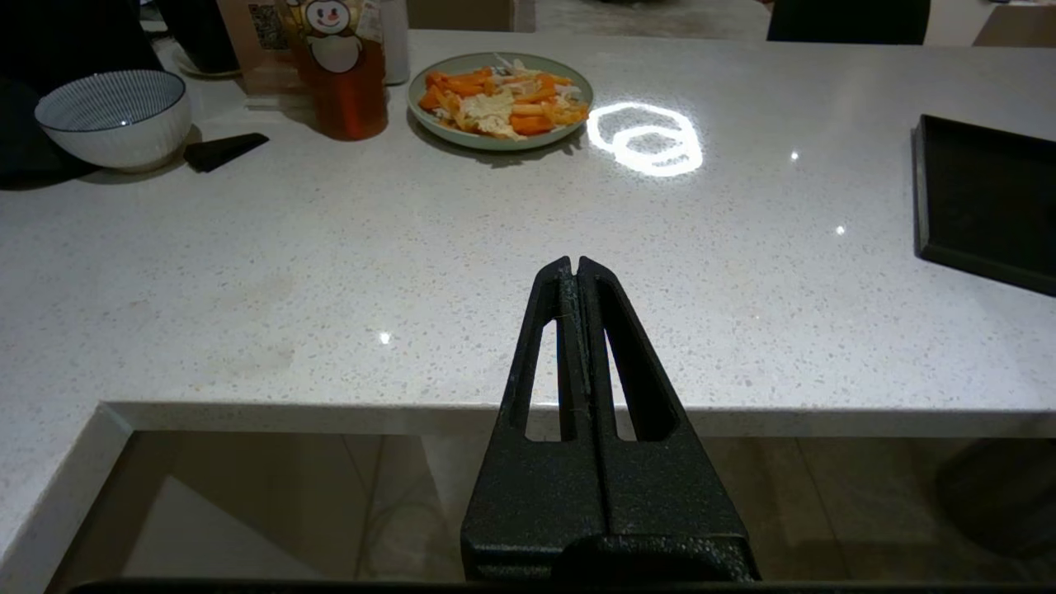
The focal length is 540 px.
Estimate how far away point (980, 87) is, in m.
0.69
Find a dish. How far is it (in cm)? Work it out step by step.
Location: (467, 64)
Edge pixels: (407, 101), (591, 101)
Apparent size = 591 − 407 = 184 px
Actual size ≈ 20.0 cm
Depth = focal length × actual size ÷ apparent size = 540 × 20.0 ÷ 184 = 58.7 cm
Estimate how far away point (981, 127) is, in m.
0.57
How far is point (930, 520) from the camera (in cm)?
117.8
